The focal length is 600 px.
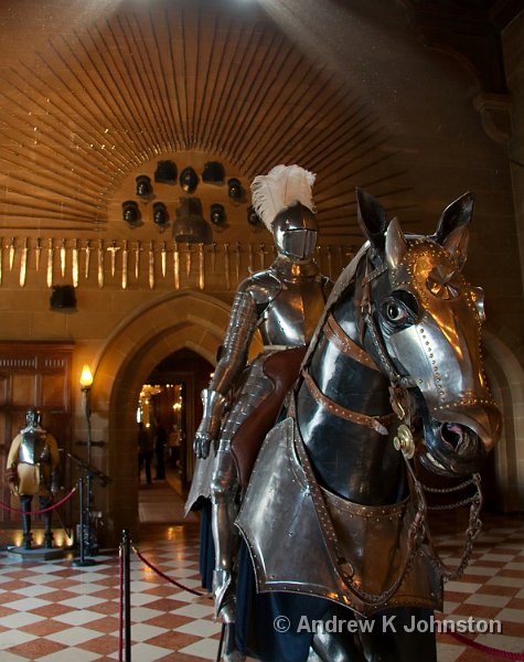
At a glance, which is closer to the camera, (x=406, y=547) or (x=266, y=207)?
(x=406, y=547)

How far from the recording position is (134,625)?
373cm

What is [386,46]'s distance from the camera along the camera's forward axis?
8.61 meters

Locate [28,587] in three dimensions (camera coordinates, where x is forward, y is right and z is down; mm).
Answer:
(4805, -1867, 2048)

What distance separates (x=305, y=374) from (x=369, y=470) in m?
0.34

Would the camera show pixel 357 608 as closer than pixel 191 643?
Yes

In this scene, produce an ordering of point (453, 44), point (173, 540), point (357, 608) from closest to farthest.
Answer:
point (357, 608), point (173, 540), point (453, 44)

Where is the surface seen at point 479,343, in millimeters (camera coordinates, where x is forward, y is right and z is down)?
(1348, 487, 28)

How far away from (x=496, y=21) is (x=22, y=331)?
800 centimetres

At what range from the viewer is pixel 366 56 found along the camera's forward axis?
27.7ft

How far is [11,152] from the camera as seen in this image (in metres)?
7.16

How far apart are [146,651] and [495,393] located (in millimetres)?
6571

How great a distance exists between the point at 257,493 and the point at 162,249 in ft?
19.1

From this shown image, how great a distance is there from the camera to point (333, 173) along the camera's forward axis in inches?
310

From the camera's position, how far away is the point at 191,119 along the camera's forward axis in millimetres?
7547

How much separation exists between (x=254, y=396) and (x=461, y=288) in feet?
3.51

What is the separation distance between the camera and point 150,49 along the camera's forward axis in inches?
295

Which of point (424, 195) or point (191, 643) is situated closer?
point (191, 643)

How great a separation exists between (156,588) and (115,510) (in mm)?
2440

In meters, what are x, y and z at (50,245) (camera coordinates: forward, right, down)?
(7.11, -2.50, -1.01)

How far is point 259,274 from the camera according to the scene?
2.67 meters

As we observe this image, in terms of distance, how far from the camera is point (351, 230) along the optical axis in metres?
7.82

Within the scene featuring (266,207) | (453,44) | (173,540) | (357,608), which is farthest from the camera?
(453,44)
